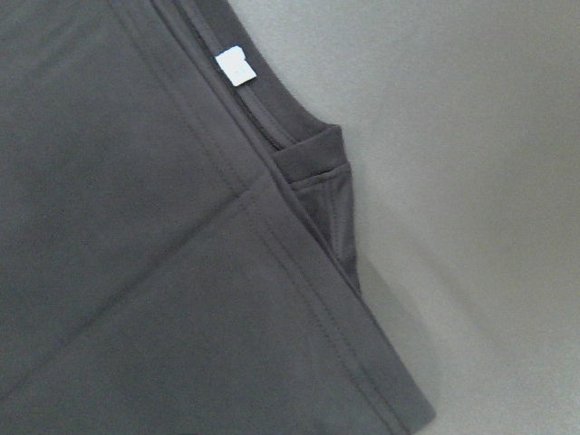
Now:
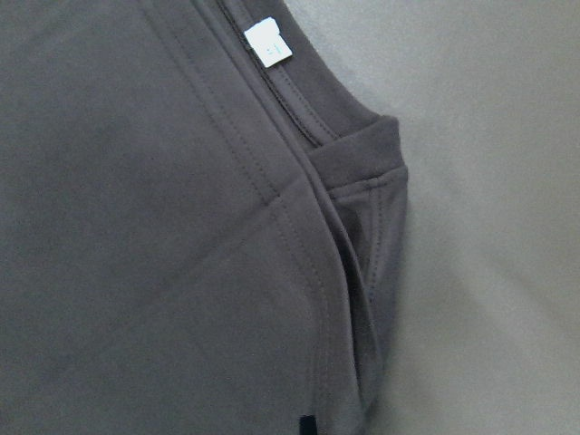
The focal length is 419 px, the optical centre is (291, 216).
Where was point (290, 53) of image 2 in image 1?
[254, 74]
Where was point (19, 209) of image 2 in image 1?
[32, 208]
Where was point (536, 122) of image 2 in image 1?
[454, 125]
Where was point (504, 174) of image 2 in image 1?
[428, 168]
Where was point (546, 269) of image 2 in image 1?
[464, 243]
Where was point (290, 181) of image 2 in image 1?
[256, 178]
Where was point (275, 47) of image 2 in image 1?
[242, 70]
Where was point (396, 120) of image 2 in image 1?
[340, 127]
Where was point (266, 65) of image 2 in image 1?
[235, 84]
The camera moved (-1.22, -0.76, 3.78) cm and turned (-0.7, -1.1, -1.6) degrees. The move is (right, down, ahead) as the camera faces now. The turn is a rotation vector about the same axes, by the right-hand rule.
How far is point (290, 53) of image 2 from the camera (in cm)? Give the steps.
Same point in image 1: (254, 74)
Lens distortion: small
Corrected for the turn = (254, 74) rotated by (0.7, 1.1, 1.6) degrees = (266, 68)
Shift in x = 266 − 290 = -24 px
Pixels from centre = 266 − 291 = -25 px
Depth = (focal length × move right − pixels from centre × move ahead) / shift = (419 × (-1.22) − (-25) × 3.78) / (-24) = (-511.18 − (-94.5)) / (-24) = -416.68 / (-24) = 17.4 cm
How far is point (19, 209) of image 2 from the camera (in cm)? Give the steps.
Same point in image 1: (32, 208)
Lens distortion: small
Corrected for the turn = (32, 208) rotated by (0.7, 1.1, 1.6) degrees = (43, 196)
Shift in x = 43 − 19 = 24 px
Pixels from centre = 43 − 291 = -248 px
Depth = (focal length × move right − pixels from centre × move ahead) / shift = (419 × (-1.22) − (-248) × 3.78) / 24 = (-511.18 − (-937.44)) / 24 = 426.26 / 24 = 17.8 cm
